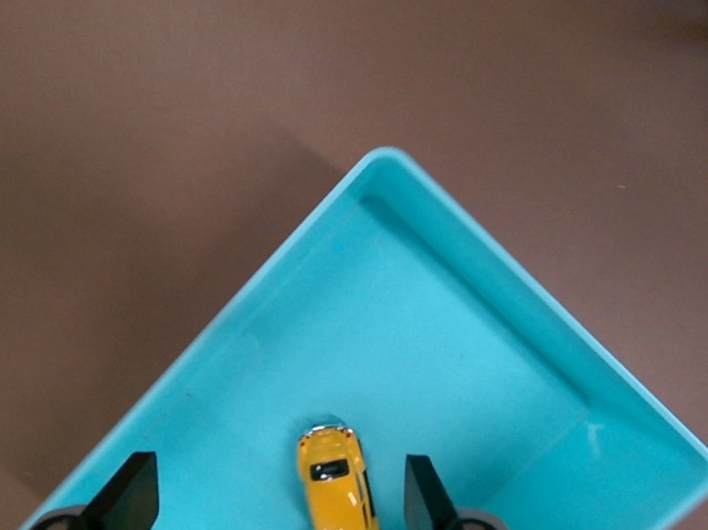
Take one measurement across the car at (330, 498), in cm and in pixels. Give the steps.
True size ≈ 4.1 cm
Edge pixels: (307, 504), (369, 490)
Size in the image = sqrt((369 - 307)^2 + (504 - 490)^2) = 64 px
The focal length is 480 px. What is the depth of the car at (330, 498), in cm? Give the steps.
Distance = focal length * true size / size in the image = 480 * 4.1 / 64 = 30.7 cm
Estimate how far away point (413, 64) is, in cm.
31.4
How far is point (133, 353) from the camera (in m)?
0.347
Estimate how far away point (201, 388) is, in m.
0.349
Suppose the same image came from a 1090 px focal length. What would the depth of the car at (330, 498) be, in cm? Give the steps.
Distance = focal length * true size / size in the image = 1090 * 4.1 / 64 = 69.8 cm
